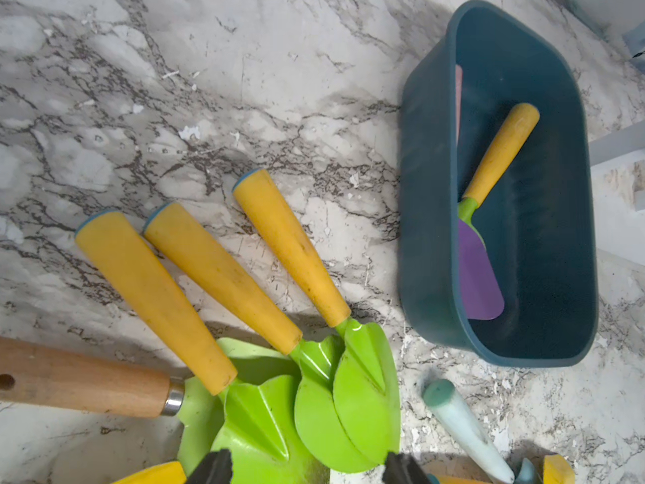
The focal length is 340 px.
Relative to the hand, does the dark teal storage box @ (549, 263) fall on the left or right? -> right
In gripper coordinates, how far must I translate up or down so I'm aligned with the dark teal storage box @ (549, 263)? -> 36 mm down
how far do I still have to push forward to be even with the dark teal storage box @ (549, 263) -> 208 mm
